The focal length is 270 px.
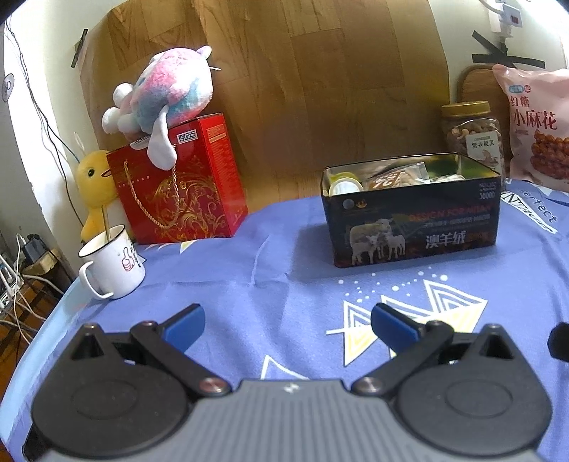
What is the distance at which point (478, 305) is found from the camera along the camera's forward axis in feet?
0.596

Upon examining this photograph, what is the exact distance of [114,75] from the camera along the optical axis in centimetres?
37.3

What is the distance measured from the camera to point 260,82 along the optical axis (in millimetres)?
390

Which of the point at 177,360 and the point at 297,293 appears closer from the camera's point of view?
the point at 177,360

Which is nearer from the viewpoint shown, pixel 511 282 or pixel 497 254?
pixel 511 282

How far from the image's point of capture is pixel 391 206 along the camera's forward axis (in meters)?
0.235

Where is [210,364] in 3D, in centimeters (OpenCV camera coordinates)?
(-6.8, 10.3, 20.0)

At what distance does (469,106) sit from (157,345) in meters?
0.450

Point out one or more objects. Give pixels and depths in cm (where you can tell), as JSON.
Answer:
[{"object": "black tin", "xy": [413, 209], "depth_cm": 23.3}, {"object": "nut jar", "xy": [473, 133], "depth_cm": 30.7}, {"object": "yellow duck", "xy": [94, 188], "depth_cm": 36.7}, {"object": "tabletop", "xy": [285, 270], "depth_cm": 28.9}, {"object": "white mug", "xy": [114, 263], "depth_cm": 29.8}, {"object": "pink snack bag", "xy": [537, 124]}]

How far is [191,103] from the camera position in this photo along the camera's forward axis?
32.4cm

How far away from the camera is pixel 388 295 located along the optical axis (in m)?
0.225

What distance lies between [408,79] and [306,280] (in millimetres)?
370

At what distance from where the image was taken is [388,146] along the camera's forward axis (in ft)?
1.404

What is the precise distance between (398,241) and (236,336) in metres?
0.180

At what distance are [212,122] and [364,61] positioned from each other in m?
0.266

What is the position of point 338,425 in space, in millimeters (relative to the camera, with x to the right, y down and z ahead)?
(9, 36, 43)

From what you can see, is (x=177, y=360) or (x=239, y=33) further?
(x=239, y=33)

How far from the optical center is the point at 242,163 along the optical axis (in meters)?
0.474
